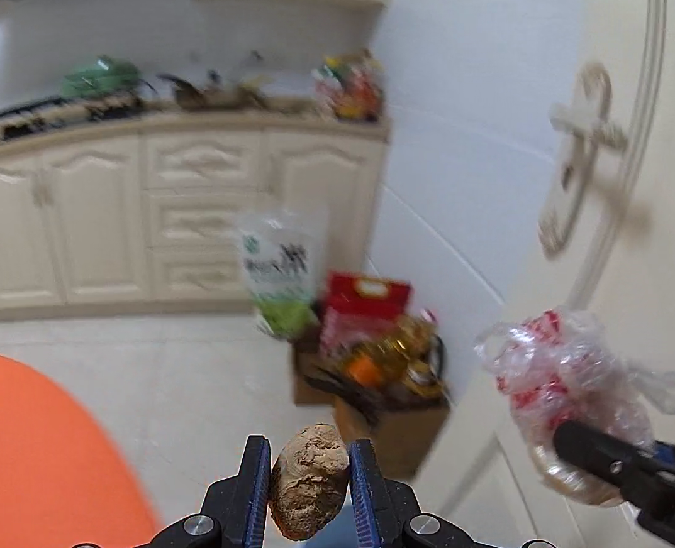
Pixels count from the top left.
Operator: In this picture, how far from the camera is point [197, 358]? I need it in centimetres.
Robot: It's about 134.3 centimetres away.
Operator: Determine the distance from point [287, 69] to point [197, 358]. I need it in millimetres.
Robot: approx 1351 millimetres
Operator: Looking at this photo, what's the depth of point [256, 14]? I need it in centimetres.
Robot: 154.5 centimetres, roughly.
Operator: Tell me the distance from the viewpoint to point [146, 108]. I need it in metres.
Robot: It's roughly 1.380 metres from the lens.
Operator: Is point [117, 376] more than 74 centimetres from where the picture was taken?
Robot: yes
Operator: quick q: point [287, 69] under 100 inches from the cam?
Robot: yes
